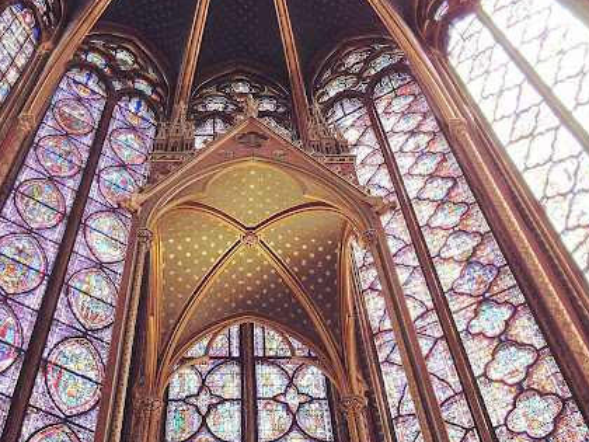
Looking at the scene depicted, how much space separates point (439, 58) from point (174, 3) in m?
4.66

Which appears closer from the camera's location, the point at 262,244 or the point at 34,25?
the point at 262,244

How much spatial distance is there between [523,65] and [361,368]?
454 centimetres

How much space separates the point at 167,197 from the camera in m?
7.51

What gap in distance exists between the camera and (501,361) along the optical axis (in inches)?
326

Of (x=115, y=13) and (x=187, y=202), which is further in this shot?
(x=115, y=13)

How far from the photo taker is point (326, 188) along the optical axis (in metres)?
7.81

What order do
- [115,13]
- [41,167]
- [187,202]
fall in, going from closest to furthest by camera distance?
[187,202] < [41,167] < [115,13]

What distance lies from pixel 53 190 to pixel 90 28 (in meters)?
3.11

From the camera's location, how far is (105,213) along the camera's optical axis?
1024cm

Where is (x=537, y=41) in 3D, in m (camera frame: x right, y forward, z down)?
(3.11, 10.20, -2.30)

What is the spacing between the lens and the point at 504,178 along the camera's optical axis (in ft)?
31.2

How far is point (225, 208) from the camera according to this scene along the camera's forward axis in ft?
26.7

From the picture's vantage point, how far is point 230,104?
44.4 feet

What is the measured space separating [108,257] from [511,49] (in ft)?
19.6

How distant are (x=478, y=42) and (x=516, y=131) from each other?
2286 millimetres

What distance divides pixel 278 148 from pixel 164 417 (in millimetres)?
3175

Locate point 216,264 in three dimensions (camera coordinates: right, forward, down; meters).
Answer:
(-0.83, 8.33, 0.46)

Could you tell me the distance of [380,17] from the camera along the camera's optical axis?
12.5 metres

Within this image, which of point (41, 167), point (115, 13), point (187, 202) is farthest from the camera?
point (115, 13)

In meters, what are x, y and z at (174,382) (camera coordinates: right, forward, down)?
(-1.37, 8.93, 1.85)

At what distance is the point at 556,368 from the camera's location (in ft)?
25.8

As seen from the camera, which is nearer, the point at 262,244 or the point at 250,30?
the point at 262,244
